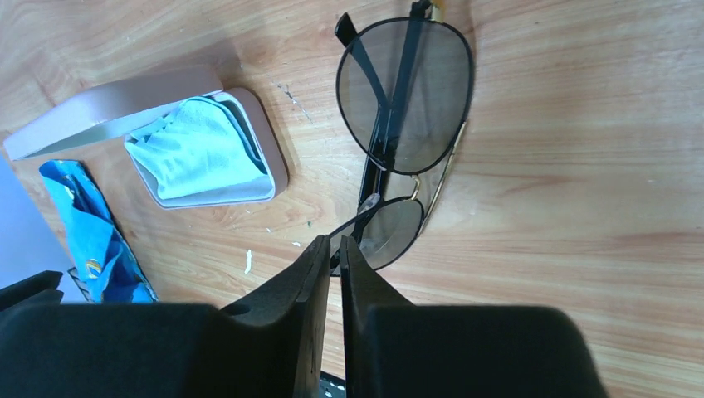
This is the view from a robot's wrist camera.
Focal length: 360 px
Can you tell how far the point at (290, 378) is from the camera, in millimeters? 73 mm.
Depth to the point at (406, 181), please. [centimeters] 17.6 cm.
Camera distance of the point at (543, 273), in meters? 0.159 m.
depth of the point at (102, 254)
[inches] 16.9 in.
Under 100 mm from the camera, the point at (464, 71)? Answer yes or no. No.
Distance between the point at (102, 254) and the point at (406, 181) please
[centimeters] 42.2 cm.
